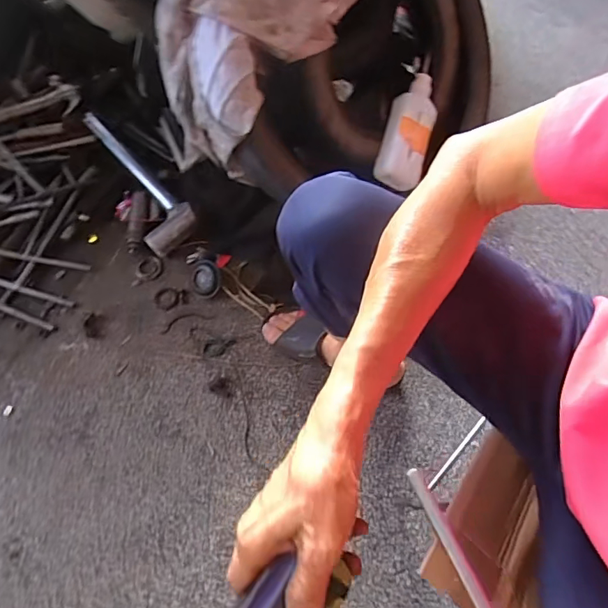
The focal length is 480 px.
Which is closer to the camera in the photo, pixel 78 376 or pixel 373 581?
pixel 373 581

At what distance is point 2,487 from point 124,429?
173 mm

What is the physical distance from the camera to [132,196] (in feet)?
2.917

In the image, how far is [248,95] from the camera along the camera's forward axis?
0.643 m

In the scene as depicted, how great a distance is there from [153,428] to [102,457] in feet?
0.262

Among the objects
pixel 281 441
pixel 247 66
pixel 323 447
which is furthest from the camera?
pixel 281 441

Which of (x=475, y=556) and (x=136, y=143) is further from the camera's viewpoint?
(x=136, y=143)

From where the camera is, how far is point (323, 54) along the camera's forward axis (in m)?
0.676

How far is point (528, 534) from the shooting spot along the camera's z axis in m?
0.486

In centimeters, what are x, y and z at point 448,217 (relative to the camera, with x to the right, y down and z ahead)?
(10.0, -5.9, 31.6)

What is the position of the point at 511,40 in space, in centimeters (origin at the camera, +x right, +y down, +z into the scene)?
(52.7, -66.8, 113.6)

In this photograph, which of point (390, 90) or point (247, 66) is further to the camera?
point (390, 90)

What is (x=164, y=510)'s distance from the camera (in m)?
0.706

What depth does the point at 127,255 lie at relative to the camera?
84.4cm

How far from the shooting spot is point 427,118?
0.813 m

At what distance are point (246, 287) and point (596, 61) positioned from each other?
3.564 ft

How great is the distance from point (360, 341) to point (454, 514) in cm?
27.3

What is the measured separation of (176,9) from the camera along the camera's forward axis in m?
0.604

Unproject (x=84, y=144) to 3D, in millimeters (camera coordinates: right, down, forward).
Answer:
(-397, -292, 889)

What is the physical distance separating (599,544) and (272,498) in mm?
256

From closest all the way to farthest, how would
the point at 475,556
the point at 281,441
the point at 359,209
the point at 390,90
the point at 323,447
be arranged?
1. the point at 323,447
2. the point at 359,209
3. the point at 475,556
4. the point at 281,441
5. the point at 390,90

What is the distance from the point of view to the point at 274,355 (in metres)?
0.784

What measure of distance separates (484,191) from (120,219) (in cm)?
74.4
